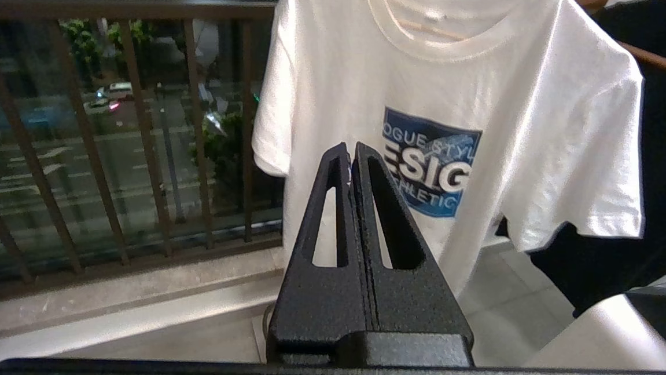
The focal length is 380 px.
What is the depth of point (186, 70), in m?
0.917
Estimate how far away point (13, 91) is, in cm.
82.1
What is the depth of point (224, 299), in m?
1.262
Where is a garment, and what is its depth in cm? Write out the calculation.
Location: (508, 103)
Edge pixels: (258, 108), (637, 150)
Size in pixels = sqrt((637 - 258)^2 + (150 - 108)^2) = 381 px
Physical size ≈ 46.5 cm
Depth = focal length * physical size / size in pixels = 380 * 46.5 / 381 = 46.4 cm
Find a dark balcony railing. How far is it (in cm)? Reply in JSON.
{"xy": [225, 230], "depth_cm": 127.3}
